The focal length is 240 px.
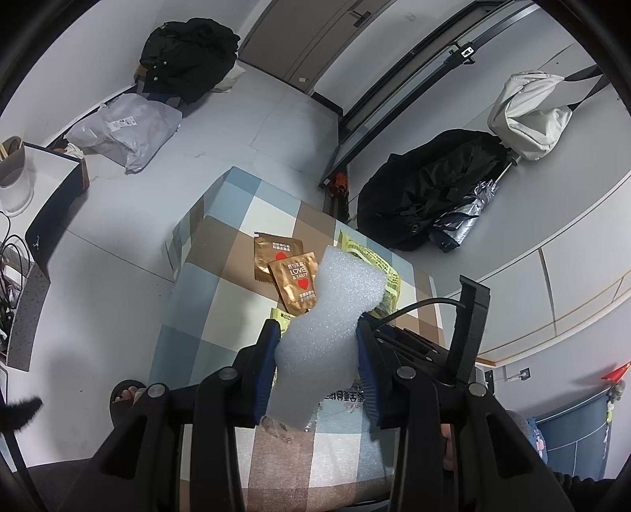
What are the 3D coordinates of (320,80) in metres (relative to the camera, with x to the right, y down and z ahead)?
(0.059, -1.828, 1.843)

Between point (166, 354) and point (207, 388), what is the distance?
0.441 ft

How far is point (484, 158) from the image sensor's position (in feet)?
1.412

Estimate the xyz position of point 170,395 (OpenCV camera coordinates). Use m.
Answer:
(-0.047, 0.042, 0.061)

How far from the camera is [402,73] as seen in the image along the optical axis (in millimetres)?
1335

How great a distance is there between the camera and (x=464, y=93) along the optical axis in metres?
0.630

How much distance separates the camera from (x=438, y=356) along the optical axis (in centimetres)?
21.0

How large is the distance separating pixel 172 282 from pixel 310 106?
1.966m

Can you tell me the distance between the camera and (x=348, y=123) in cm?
184.6

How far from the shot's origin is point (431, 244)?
633 millimetres

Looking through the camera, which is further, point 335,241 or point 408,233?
point 408,233

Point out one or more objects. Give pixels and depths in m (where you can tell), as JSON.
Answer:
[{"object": "checked table", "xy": [221, 244], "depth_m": 0.239}, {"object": "folded umbrella", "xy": [465, 220], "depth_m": 0.488}, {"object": "grey plastic bag", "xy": [122, 130]}]

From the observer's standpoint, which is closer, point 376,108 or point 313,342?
point 313,342

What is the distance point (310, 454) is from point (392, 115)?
3.542 feet

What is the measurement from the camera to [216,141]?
93.1cm

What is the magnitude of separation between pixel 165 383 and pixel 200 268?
111 millimetres

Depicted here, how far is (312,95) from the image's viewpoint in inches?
77.32

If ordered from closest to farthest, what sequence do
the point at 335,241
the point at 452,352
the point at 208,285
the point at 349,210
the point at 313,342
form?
the point at 313,342 → the point at 452,352 → the point at 208,285 → the point at 335,241 → the point at 349,210
